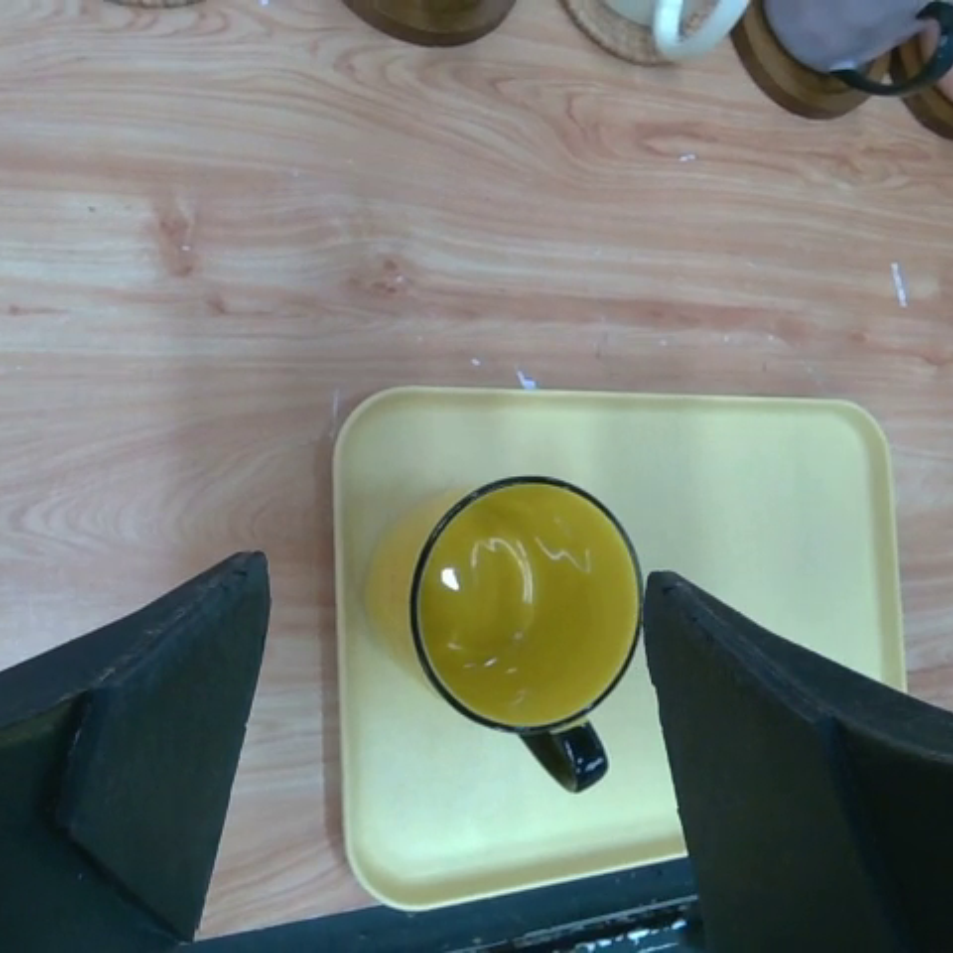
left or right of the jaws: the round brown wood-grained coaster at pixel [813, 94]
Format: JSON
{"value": "right"}
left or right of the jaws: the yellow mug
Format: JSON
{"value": "right"}
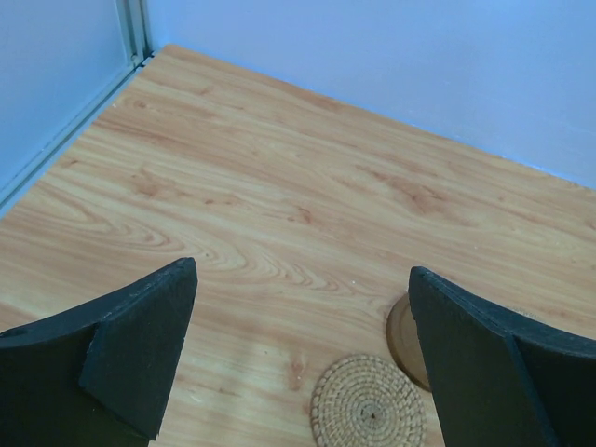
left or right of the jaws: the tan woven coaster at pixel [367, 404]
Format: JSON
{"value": "right"}
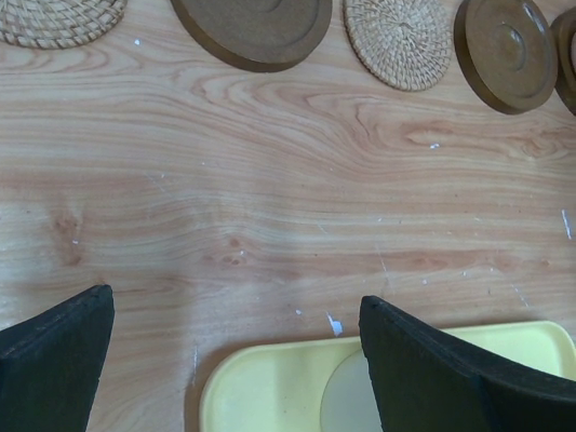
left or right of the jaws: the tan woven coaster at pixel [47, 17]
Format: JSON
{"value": "left"}
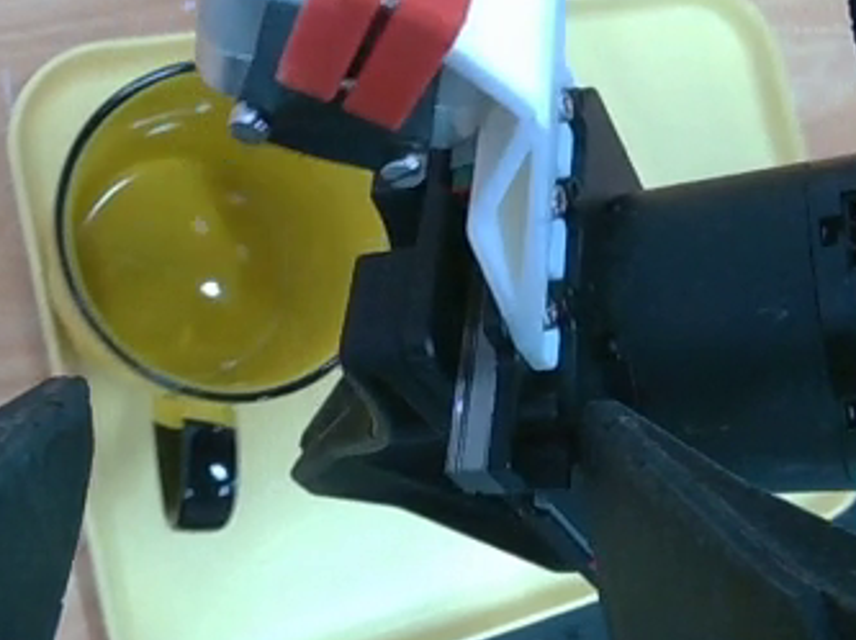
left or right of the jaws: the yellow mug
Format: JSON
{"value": "left"}
